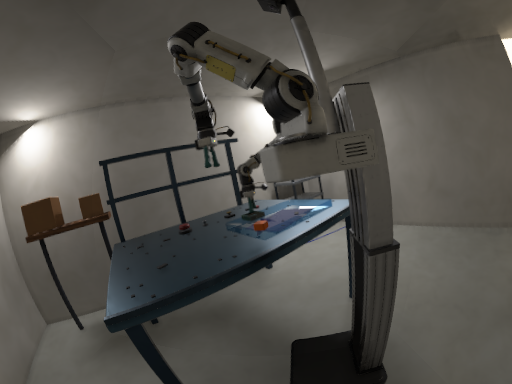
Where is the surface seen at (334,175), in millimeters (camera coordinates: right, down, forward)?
(1323, -278, 3342)

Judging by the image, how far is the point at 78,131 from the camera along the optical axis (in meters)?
1.691

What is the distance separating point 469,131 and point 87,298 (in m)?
4.951

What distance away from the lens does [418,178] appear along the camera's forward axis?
2209 mm

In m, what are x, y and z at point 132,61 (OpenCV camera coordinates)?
(-1.057, -1.117, 1.321)

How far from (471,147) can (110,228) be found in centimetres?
435.9

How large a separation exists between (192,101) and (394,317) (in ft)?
5.752

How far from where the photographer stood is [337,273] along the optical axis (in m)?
1.915

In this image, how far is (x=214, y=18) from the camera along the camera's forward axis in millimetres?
1119

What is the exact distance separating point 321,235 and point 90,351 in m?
3.275

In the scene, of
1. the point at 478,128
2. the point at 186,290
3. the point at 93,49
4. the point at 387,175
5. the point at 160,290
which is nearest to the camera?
the point at 387,175

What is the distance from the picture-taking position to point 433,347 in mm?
667

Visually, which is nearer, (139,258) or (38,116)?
(139,258)

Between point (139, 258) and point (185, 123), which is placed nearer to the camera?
point (139, 258)

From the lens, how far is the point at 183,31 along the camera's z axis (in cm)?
34.1

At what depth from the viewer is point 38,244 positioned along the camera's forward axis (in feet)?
4.443

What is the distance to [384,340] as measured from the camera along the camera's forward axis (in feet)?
1.854

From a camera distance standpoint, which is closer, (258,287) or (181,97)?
(258,287)

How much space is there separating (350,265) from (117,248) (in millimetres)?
1809

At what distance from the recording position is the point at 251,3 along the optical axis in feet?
3.349

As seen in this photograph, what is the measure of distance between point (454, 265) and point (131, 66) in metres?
3.494

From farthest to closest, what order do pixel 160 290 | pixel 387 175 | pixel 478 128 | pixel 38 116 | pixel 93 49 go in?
pixel 478 128 > pixel 38 116 > pixel 93 49 > pixel 160 290 > pixel 387 175

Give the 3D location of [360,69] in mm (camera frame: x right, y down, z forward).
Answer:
(1522, -1784, 2410)
